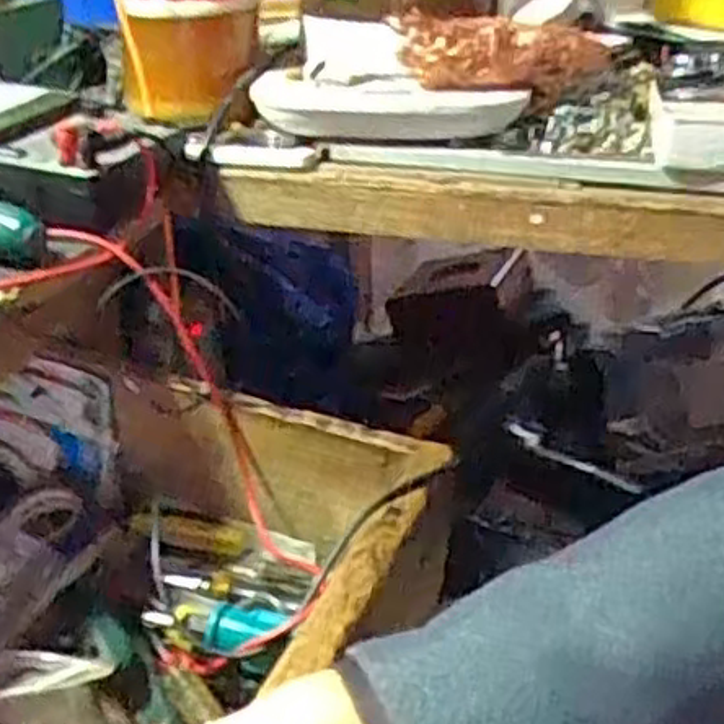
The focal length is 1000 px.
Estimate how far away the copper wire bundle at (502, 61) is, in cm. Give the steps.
Endpoints: (399, 46), (607, 68)
Actual size ~ 12.3 cm
Size in the image = sqrt((607 - 399)**2 + (68 - 46)**2) = 209 px
Depth = focal length * actual size / size in the image = 1000 * 12.3 / 209 = 58.9 cm
